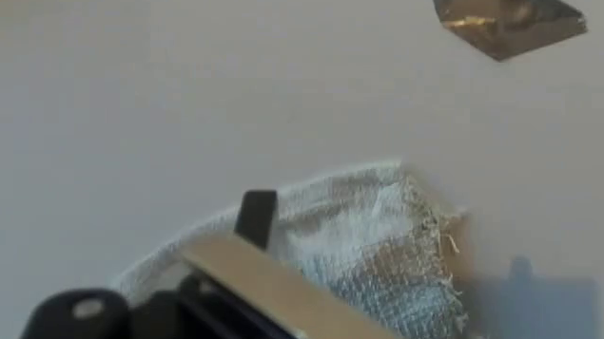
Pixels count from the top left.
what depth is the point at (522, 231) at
35.2 cm
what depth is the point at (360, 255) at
34.8 cm
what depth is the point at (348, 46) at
34.0 cm
